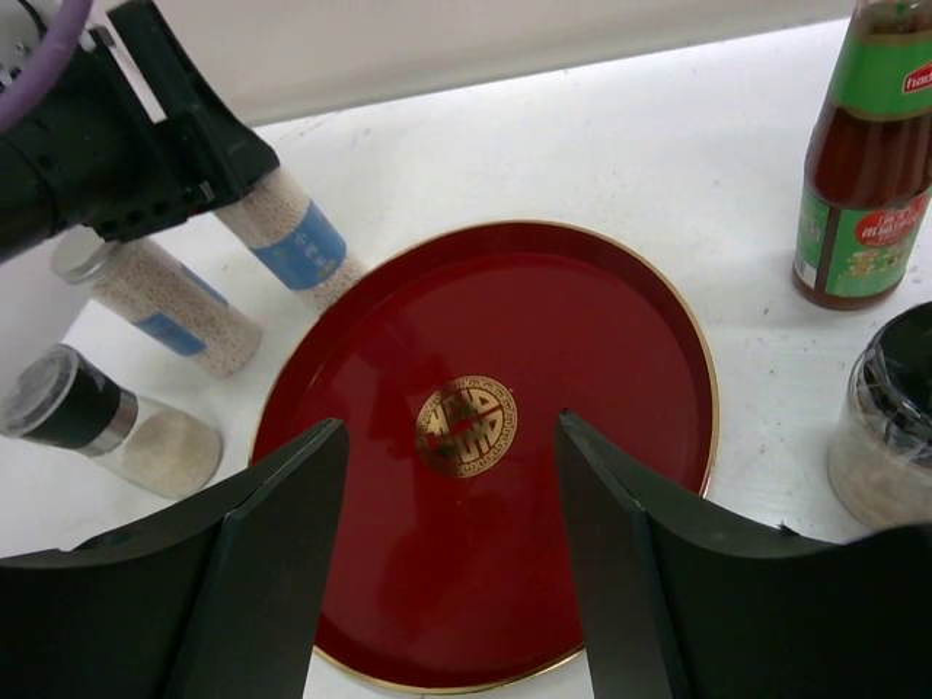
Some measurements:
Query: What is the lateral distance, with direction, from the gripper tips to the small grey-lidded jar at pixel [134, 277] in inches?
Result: left by 8.9 inches
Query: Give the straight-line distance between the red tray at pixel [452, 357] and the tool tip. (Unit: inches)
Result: 9.9 inches
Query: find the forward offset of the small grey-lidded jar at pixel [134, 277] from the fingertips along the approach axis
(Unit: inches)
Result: 8.5 inches
